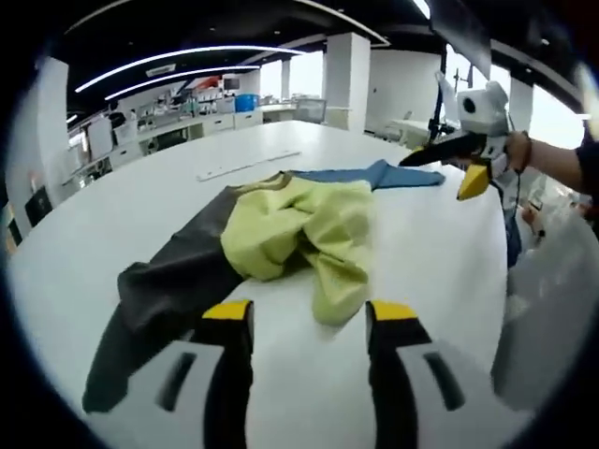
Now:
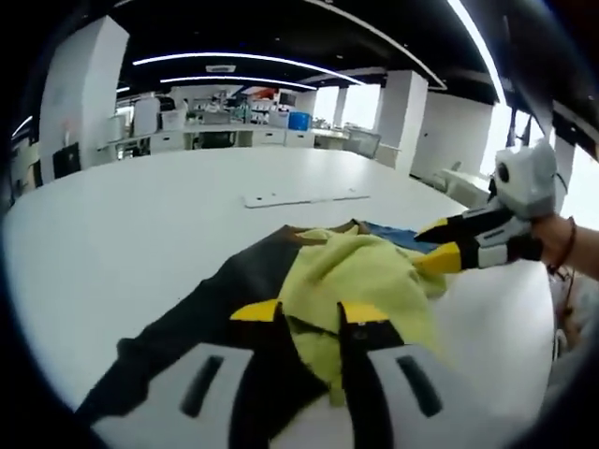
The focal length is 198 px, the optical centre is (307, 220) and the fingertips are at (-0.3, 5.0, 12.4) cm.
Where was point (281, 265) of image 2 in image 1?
[225, 211]
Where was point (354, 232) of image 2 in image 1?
[280, 179]
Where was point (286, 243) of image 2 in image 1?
[229, 197]
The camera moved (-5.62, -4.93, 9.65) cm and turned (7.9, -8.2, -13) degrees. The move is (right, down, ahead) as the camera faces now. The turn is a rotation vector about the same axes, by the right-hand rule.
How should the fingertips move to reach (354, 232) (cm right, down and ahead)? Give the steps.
Same point in image 1: (280, 179)
Lens distortion: small
With the camera's turn undone = (280, 179) rotated by (-7.9, 8.2, 13) degrees = (315, 205)
Disparity in x = 315 − 354 = -39 px
Pixels from centre = 315 − 307 = 8 px
Depth = (focal length × move right − pixels from centre × move ahead) ÷ disparity = (198 × (-5.62) − 8 × 9.65) ÷ (-39) = (-1112.76 − 77.2) ÷ (-39) = -1189.96 ÷ (-39) = 30.5 cm
Right of the camera = (x − centre x) × depth ÷ focal length = (354 − 307) × 30.5 ÷ 198 = 7.2 cm
Down from the camera = (y − centre y) × depth ÷ focal length = (232 − 220) × 30.5 ÷ 198 = 1.8 cm
From the fingertips = (right, down, depth) − fingertips = (7.2, 1.8, 30.5) − (-0.3, 5.0, 12.4) = (7.5, -3.2, 18.1) cm
If I closed now, would that point be between the fingertips? no
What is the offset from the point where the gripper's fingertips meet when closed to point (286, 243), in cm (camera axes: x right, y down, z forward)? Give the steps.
Same point in image 1: (229, 197)
Lens distortion: too large to triangulate
Depth by eye ≈ 24.9 cm
Right of the camera = (x − centre x) × depth ÷ focal length = (286 − 307) × 24.9 ÷ 198 = -2.6 cm
Down from the camera = (y − centre y) × depth ÷ focal length = (243 − 220) × 24.9 ÷ 198 = 2.9 cm
From the fingertips = (right, down, depth) − fingertips = (-2.6, 2.9, 24.9) − (-0.3, 5.0, 12.4) = (-2.3, -2.1, 12.5) cm
If I closed now, would that point be between the fingertips? no
